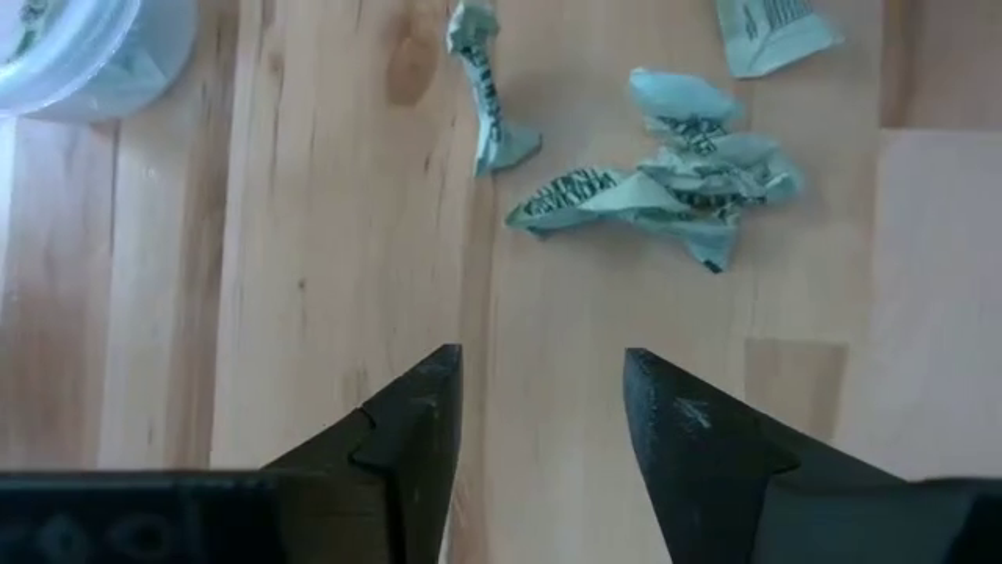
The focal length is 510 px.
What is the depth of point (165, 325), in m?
0.183
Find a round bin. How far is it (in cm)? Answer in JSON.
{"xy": [99, 52], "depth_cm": 14.2}
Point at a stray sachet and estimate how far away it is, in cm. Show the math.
Position in the image: (774, 30)
Edge pixels: (724, 39), (843, 39)
Apparent span = 843 − 724 = 119 px
Actual span ≈ 3.8 cm
Depth = focal length × actual span / apparent span = 510 × 3.8 / 119 = 16.3 cm
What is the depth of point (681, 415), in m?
0.079
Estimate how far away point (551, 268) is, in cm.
17.0
